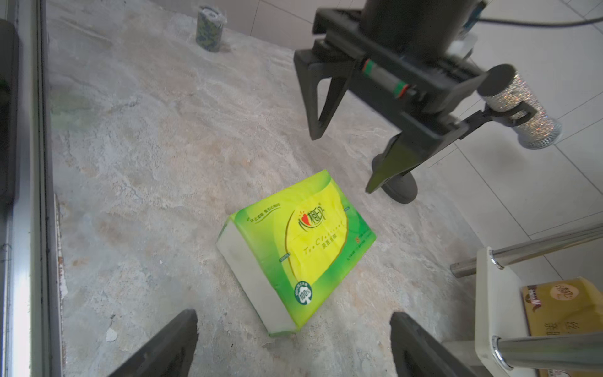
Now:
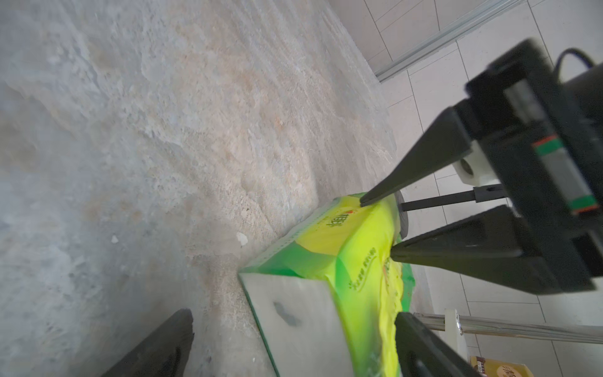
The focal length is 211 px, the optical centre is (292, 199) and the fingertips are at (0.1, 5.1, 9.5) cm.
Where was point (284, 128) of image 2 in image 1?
[252, 163]
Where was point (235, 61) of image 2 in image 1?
[205, 140]
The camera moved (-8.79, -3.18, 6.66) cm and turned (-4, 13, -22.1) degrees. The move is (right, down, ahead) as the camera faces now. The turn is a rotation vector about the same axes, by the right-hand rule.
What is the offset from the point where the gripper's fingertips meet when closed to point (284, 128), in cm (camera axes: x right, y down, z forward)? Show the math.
Same point in image 1: (252, 163)
Lens distortion: small
Without the rotation = (252, 163) rotated by (4, -13, 22.1) degrees = (221, 122)
Disparity in x = 221 - 284 = -63 px
Pixels from centre = 221 - 292 = -71 px
Depth = (focal length × move right - pixels from centre × move ahead) / disparity = (211 × (-8.79) - (-71) × 6.66) / (-63) = (-1854.69 - (-472.86)) / (-63) = -1381.83 / (-63) = 21.9 cm
Right of the camera ≈ -0.9 cm
Down from the camera ≈ -6.9 cm
From the fingertips = (right, down, depth) - fingertips = (-0.9, -6.9, 21.9) - (0.1, 5.1, 9.5) = (-1.0, -12.0, 12.4) cm
If I closed now, would that point be between the fingertips? no
